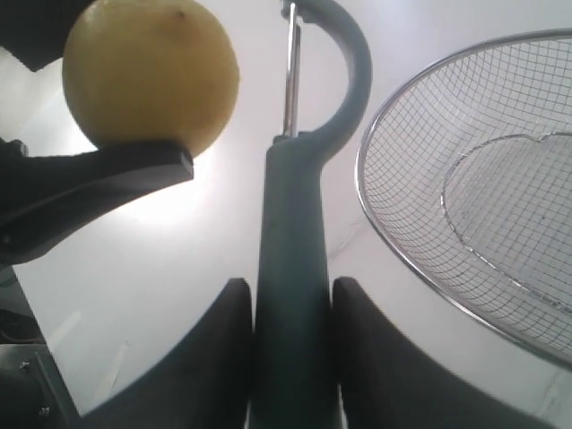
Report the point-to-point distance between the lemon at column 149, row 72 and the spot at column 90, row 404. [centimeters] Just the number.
39.7
